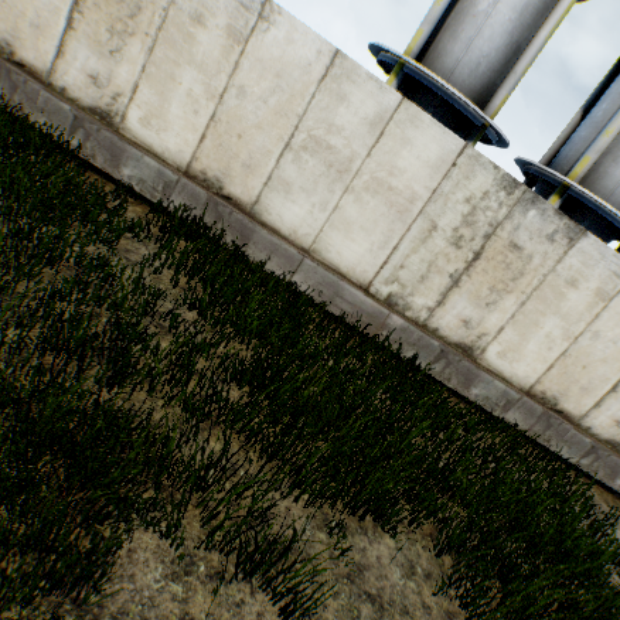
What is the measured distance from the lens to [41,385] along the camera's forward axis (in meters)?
3.97

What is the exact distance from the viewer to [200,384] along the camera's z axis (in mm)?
4875

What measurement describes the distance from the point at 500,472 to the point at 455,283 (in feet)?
10.4

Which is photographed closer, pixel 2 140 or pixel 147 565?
pixel 147 565

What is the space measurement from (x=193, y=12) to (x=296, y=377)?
18.9 ft

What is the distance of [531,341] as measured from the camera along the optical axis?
7.90 metres

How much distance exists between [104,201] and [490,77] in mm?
10574

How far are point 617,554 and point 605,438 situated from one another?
2538 mm

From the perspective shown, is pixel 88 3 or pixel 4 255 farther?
pixel 88 3

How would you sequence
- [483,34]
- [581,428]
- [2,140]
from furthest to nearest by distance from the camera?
[483,34]
[581,428]
[2,140]

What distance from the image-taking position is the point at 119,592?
2947 mm

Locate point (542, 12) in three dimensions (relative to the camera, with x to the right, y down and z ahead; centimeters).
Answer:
(619, -789, 1147)

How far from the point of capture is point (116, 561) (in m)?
3.09

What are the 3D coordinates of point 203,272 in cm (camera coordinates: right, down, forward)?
(-161, -59, 726)

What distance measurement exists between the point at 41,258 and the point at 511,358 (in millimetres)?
7363

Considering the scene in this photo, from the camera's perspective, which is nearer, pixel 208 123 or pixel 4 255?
pixel 4 255

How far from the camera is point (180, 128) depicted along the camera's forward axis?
25.1ft

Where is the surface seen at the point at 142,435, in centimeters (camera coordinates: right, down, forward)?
(-122, 93, 352)

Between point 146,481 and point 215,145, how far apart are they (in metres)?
5.68

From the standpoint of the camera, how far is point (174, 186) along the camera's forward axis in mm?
7941

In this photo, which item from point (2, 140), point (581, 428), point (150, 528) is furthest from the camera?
point (581, 428)

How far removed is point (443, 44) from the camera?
11978 mm

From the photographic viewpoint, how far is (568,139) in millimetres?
14614
